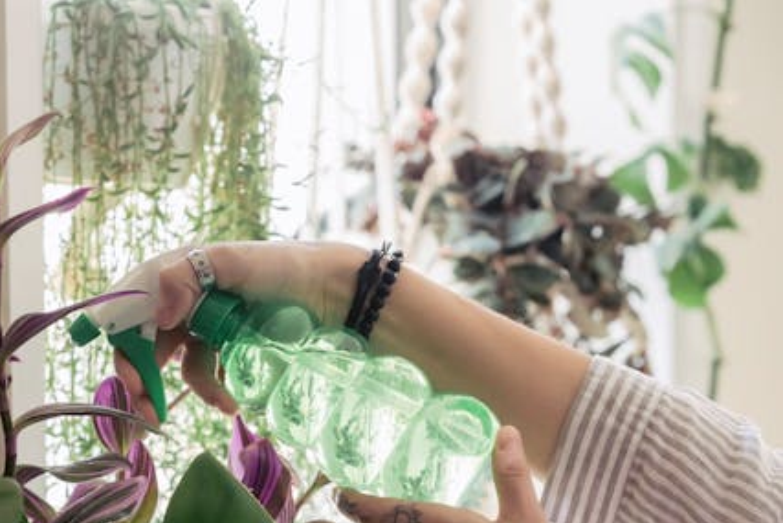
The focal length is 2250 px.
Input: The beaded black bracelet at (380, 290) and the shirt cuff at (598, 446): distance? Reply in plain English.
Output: About 19 cm, straight-line.
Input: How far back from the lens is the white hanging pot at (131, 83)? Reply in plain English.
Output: 162 cm, roughly.
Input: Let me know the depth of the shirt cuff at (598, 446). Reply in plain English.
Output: That's 157 cm.
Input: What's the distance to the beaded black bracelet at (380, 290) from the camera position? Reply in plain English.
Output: Depth: 156 cm.
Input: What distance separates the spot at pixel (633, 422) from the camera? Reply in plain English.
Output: The spot at pixel (633, 422) sits about 157 cm away.
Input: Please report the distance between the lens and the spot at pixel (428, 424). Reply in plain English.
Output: It's about 157 cm away.
